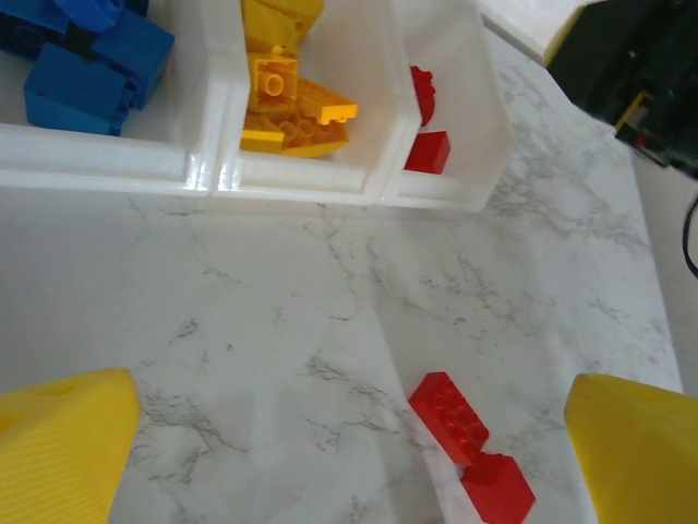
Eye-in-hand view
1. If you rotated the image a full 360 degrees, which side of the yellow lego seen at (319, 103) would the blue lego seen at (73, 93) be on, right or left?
Left
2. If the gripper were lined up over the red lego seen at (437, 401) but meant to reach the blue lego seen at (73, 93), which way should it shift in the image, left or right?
Left
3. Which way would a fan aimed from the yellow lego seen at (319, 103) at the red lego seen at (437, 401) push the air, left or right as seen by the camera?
Right
